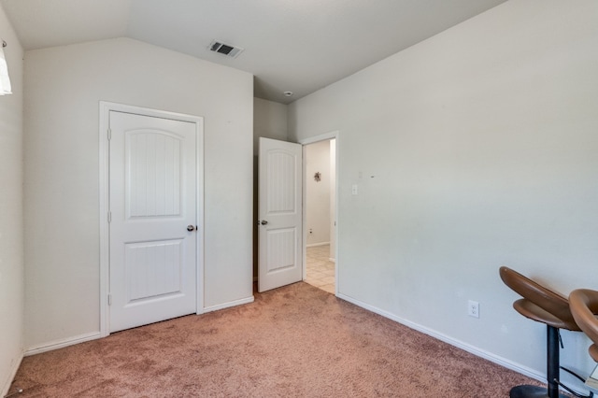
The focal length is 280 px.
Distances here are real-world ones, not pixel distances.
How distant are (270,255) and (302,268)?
0.64 metres

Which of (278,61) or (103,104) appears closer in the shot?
(103,104)

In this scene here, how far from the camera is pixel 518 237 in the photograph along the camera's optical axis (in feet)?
6.54

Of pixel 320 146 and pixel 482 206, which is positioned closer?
pixel 482 206

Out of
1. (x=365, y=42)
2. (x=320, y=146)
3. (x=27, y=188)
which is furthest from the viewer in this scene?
(x=320, y=146)

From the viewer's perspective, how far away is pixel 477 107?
220 centimetres

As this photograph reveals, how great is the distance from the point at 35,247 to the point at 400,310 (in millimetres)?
3203

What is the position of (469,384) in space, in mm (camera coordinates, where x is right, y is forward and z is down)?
(1137, 1869, 1237)

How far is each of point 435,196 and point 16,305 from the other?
10.9 ft

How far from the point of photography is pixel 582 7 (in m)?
1.75

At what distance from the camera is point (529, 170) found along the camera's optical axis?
1.94 m

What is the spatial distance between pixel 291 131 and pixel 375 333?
9.64ft

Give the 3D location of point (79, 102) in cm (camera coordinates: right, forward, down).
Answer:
(-184, 236, -81)

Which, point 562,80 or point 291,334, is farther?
point 291,334

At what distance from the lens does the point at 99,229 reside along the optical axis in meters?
2.44

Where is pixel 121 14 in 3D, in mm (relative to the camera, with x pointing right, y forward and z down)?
(-1371, 2160, -1422)

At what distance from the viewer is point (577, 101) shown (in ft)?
5.77

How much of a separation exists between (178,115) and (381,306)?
2871mm

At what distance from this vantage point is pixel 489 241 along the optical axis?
7.02ft

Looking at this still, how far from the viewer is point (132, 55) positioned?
2574 mm

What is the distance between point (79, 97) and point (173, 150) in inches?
32.5

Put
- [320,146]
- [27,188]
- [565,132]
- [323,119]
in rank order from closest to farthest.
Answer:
1. [565,132]
2. [27,188]
3. [323,119]
4. [320,146]

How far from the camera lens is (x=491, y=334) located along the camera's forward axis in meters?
2.13
